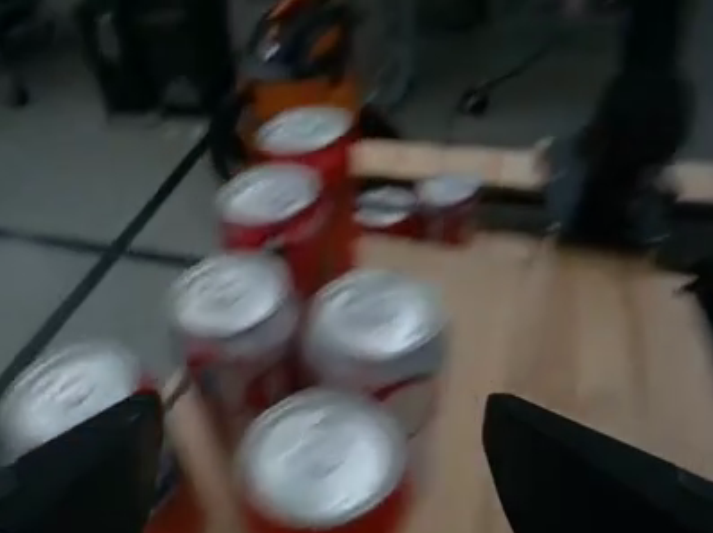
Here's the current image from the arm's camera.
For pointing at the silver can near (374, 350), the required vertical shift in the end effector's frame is down.
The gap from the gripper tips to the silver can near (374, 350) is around 0.125 meters.
